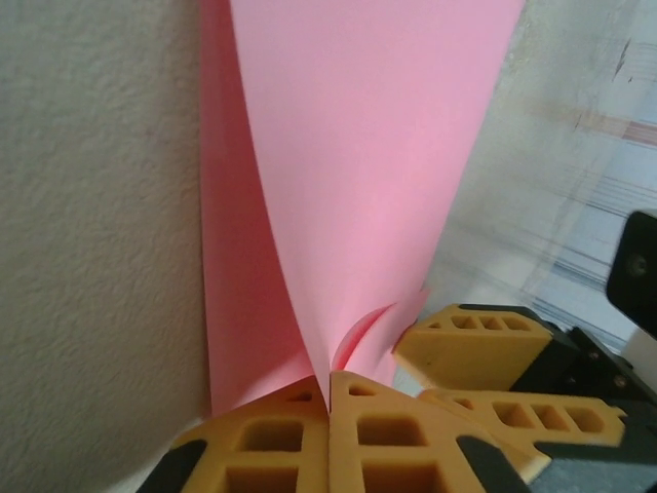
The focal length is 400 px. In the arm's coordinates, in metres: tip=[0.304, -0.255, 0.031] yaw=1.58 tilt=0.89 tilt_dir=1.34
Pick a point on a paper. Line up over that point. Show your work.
Paper: pixel (365, 97)
Where the gripper would land: (291, 362)
Error right in the image ~ 0.027 m
Error up in the image ~ 0.059 m
Image right, in the arm's axes = (cos(yaw), sin(yaw)) = (cos(1.58), sin(1.58)) = (-0.009, 1.000)
Image up, in the arm's axes = (-sin(yaw), cos(yaw)) = (-1.000, -0.009)
Move = error right * image right + error up * image up = 0.027 * (-0.009, 1.000) + 0.059 * (-1.000, -0.009) = (-0.059, 0.026) m
Target = tip + move = (0.304, -0.255) + (-0.059, 0.026) = (0.245, -0.229) m
Distance to move = sqrt((-0.059)**2 + 0.026**2) = 0.064 m
Lined up before moving (within 0.02 m)? 0.064 >= 0.02, so no
